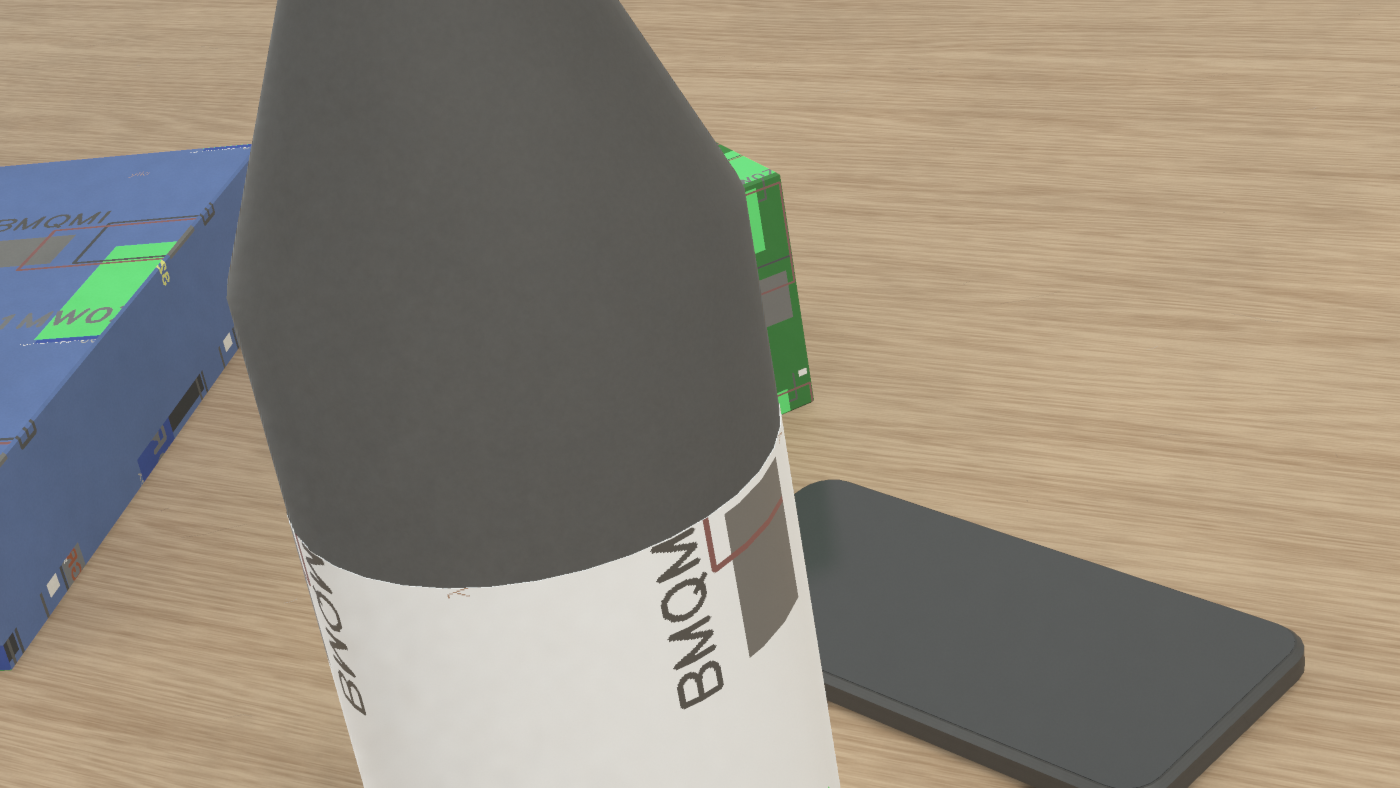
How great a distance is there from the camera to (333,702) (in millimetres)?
560

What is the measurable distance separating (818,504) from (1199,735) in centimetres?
13.9

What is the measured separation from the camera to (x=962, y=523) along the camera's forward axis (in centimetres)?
57.2

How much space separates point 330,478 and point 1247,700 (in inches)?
10.01

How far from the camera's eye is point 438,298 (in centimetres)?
29.2

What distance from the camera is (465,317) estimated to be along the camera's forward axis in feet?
0.96

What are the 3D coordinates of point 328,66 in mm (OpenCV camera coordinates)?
(-48, -43, 294)

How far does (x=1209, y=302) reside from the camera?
67.4 centimetres

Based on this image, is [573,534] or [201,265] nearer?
[573,534]

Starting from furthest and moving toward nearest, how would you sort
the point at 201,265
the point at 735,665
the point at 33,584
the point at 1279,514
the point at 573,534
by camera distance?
the point at 201,265, the point at 33,584, the point at 1279,514, the point at 735,665, the point at 573,534

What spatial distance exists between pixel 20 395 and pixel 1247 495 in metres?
0.34

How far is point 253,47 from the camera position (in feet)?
3.43

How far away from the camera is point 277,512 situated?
650 mm

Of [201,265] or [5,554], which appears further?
[201,265]

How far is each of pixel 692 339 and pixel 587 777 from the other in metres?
0.07

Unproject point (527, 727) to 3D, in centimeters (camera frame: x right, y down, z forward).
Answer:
(-2.5, 4.7, 32.1)

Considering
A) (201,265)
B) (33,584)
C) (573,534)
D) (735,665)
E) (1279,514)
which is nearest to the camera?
(573,534)

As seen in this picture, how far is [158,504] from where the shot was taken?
666 millimetres

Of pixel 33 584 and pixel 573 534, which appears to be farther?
pixel 33 584

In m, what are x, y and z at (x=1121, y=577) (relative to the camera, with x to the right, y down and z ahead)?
(0.101, 0.044, 0.540)

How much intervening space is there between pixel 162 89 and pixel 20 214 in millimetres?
266

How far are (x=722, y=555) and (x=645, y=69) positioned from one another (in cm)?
6.9

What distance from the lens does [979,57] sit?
2.906ft
